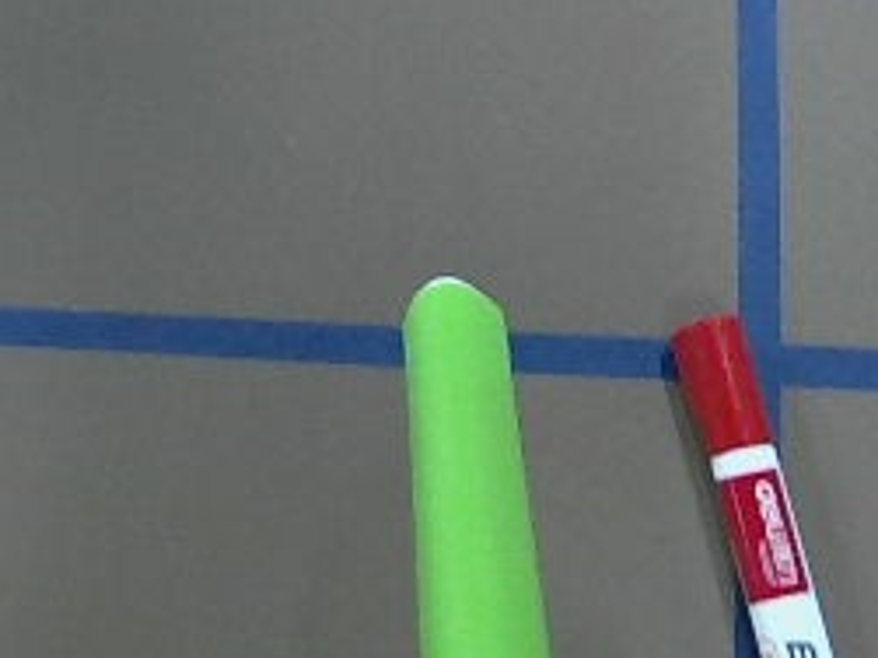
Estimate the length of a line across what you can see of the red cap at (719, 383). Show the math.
Real size ~ 2.9 cm
Opposite edges: (703, 319), (736, 445)
Apparent size = sqrt((736 - 703)**2 + (445 - 319)**2) = 130 px
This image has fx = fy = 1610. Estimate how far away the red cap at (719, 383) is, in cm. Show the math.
Distance = focal length * real size / apparent size = 1610 * 2.9 / 130 = 35.9 cm
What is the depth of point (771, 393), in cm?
38.2
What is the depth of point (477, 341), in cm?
23.2
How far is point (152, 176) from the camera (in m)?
0.423
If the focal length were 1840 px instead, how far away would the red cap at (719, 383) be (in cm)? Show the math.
Distance = focal length * real size / apparent size = 1840 * 2.9 / 130 = 41.0 cm
